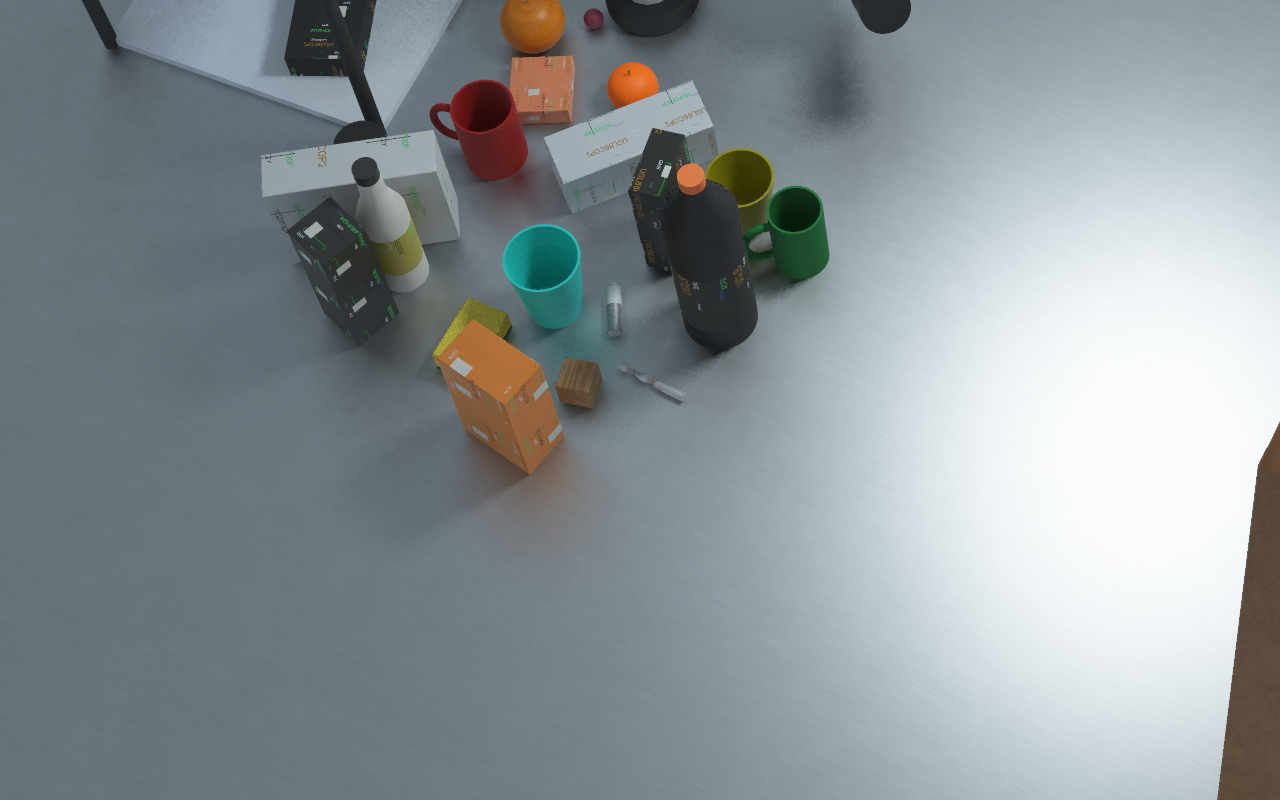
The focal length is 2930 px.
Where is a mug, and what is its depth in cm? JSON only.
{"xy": [485, 129], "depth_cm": 361.0}
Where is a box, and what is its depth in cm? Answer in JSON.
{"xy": [501, 396], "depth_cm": 323.6}
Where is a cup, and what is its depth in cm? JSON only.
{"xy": [745, 183], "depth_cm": 349.2}
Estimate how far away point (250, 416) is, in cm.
346.7
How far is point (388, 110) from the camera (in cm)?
363.3
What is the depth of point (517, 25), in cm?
360.3
